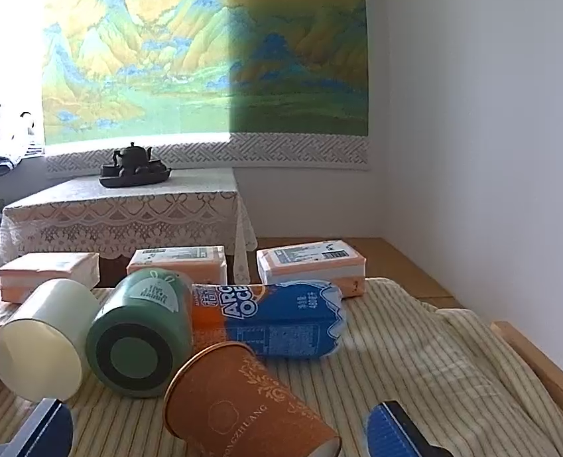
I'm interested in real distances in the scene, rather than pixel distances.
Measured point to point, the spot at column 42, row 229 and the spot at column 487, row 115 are 1360 mm apart.
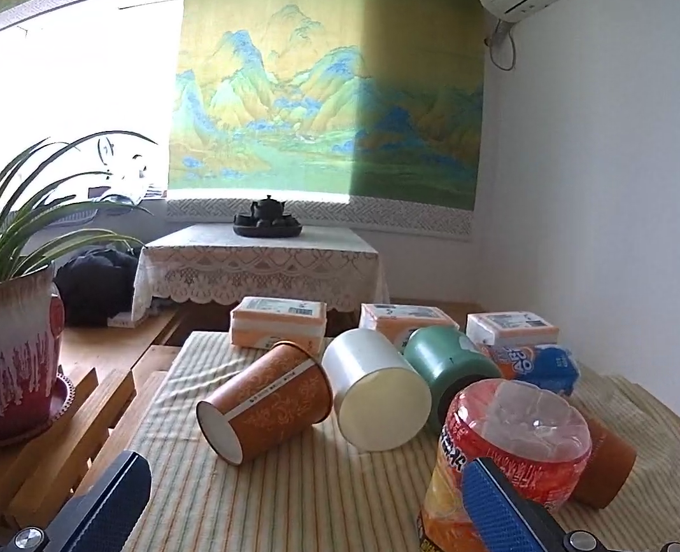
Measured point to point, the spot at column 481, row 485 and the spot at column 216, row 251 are 1091 mm apart.
